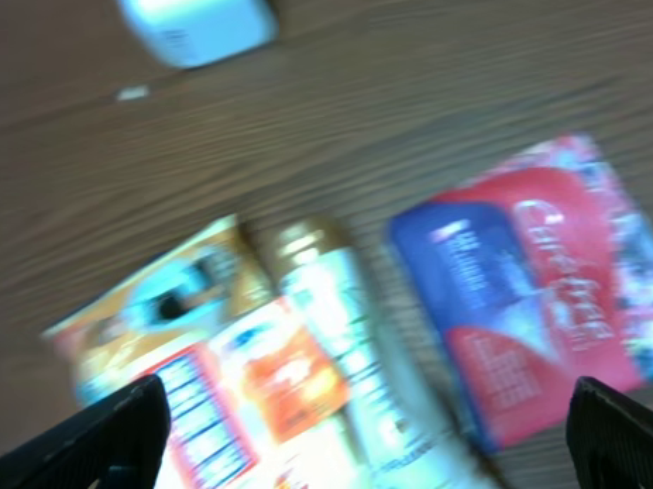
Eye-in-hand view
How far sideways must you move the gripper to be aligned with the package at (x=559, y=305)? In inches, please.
3.7 inches right

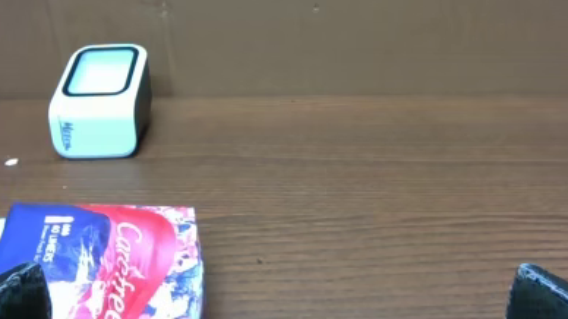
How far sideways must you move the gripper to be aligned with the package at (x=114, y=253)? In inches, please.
3.7 inches left

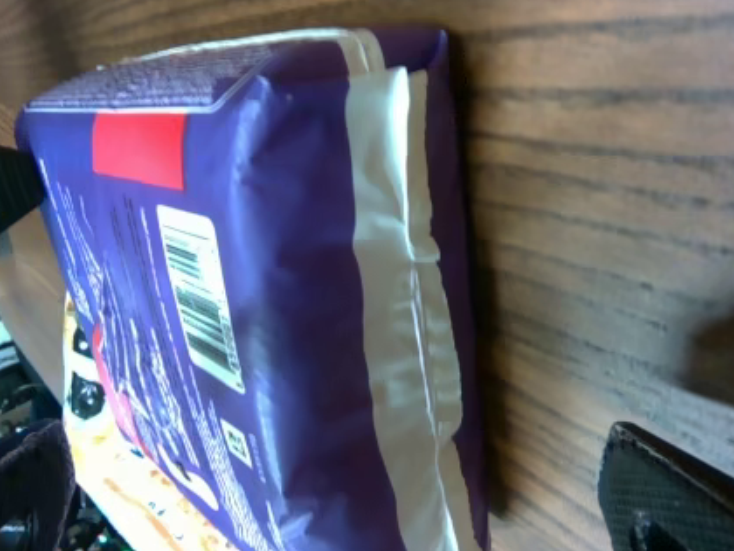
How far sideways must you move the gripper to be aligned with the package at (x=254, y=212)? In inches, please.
0.5 inches left

